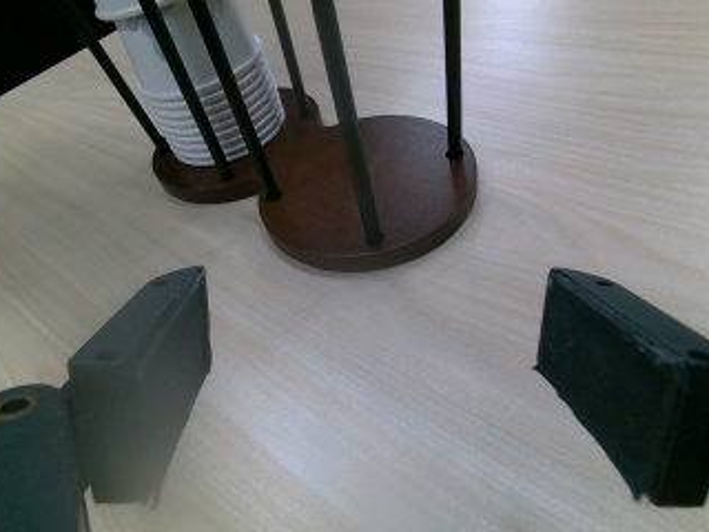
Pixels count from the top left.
the point at (490, 302) z distance from camera ... 18.6 centimeters
the point at (116, 47) distance to camera ... 49.2 centimeters
dist the point at (490, 302) to the point at (393, 315) ... 3.7 centimeters
